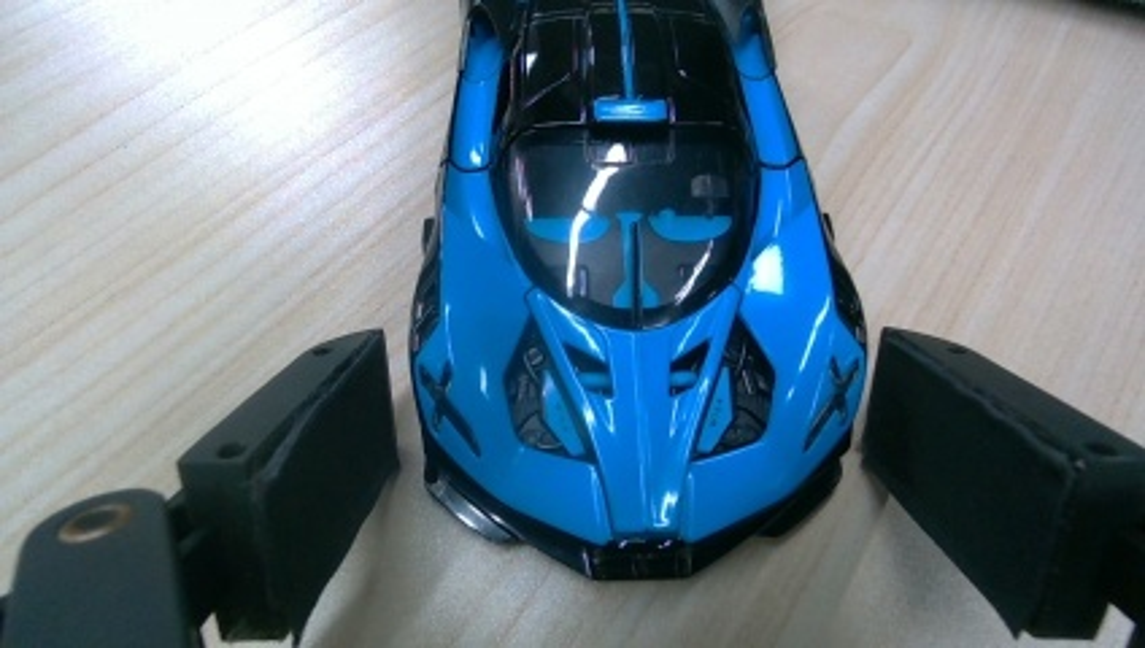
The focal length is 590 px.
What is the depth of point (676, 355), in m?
0.077
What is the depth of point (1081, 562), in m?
0.058
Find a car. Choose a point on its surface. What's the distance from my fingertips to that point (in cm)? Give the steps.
Where the fingertips would meet: pixel (622, 363), depth ≈ 11.4 cm
Car: pixel (638, 330), depth ≈ 7.8 cm
Ahead = object depth − fingertip depth = 7.8 − 11.4 = -3.6 cm
Right of the fingertips ≈ -0.1 cm
Down from the fingertips ≈ -0.7 cm
Total distance = √(ahead² + right² + down²) = √((-3.6)² + (-0.1)² + (-0.7)²) = 3.7 cm
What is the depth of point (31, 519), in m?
0.096
